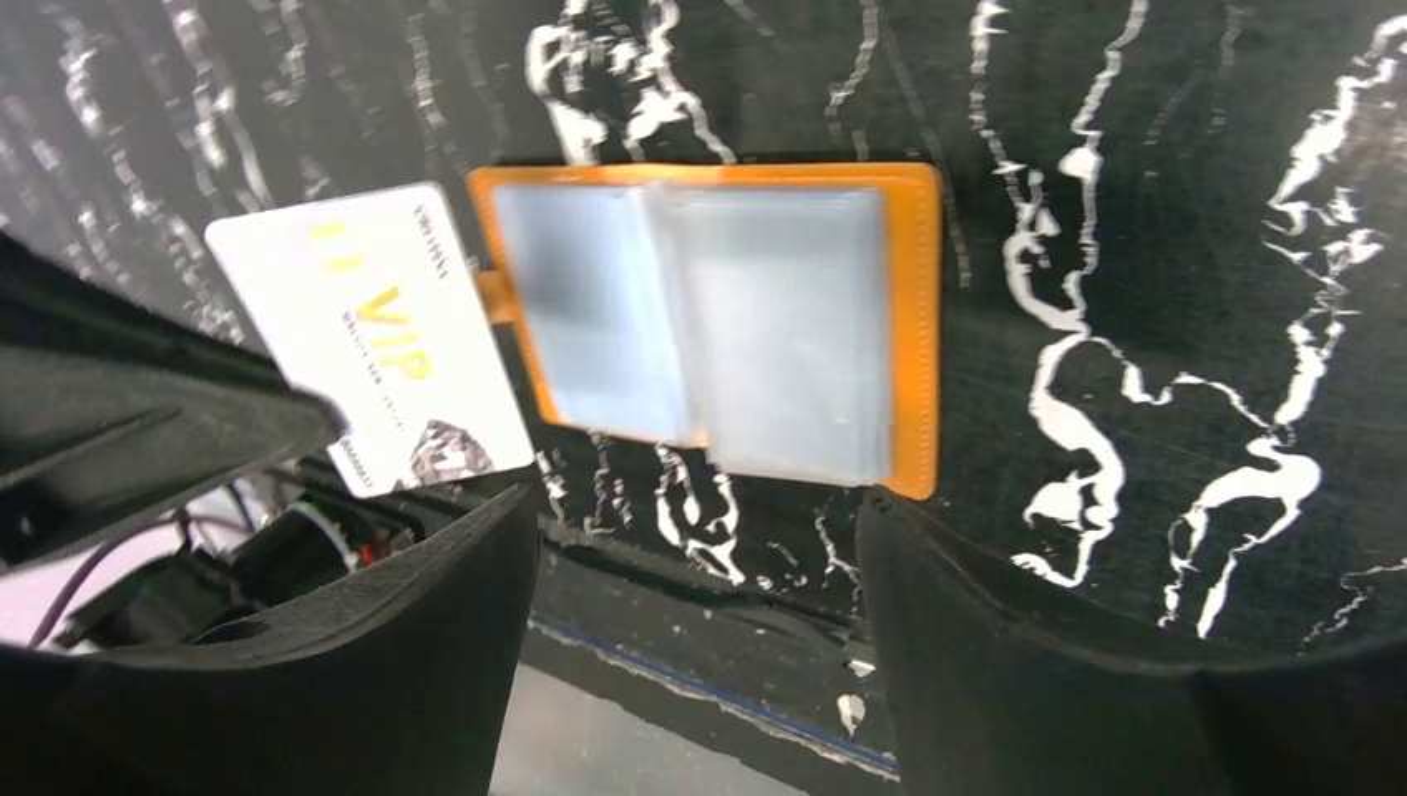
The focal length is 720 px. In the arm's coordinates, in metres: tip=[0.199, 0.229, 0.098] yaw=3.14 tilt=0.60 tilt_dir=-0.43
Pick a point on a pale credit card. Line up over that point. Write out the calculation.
Pale credit card: pixel (344, 266)
Going straight down, the gripper lands at: (835, 337)
Offset right in the image ≈ -0.091 m
Offset up in the image ≈ 0.032 m
Image right, in the arm's axes = (cos(yaw), sin(yaw)) = (cos(3.14), sin(3.14)) = (-1.000, 0.002)
Image up, in the arm's axes = (-sin(yaw), cos(yaw)) = (-0.002, -1.000)
Move = offset right × image right + offset up × image up = -0.091 × (-1.000, 0.002) + 0.032 × (-0.002, -1.000) = (0.091, -0.032) m
New position = tip + move = (0.199, 0.229) + (0.091, -0.032) = (0.290, 0.197) m
Length of the move = √(0.091² + (-0.032)²) = 0.096 m
Lined up to begin with (within 0.02 m)? 0.096 ≥ 0.02, so no
